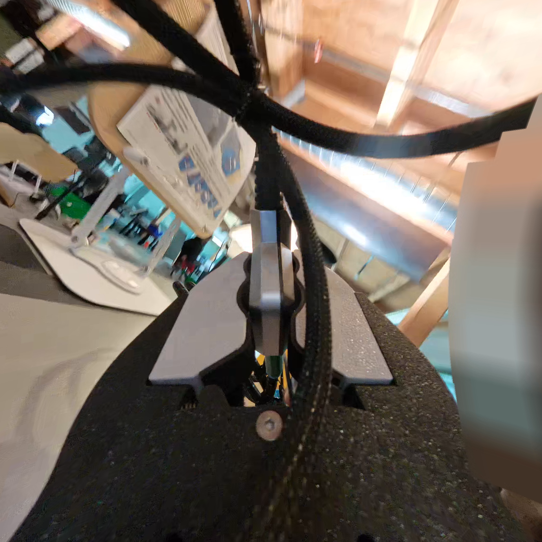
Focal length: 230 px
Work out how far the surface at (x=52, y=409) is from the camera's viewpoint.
13.2 cm
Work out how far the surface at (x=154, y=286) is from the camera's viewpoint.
46.7 cm
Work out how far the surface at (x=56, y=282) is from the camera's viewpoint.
23.6 cm
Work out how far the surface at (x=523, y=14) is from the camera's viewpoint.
129.1 cm
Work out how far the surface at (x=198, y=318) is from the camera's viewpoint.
8.2 cm
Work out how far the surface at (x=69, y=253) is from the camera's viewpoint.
30.4 cm
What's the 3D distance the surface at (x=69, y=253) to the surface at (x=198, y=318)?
33.1 cm
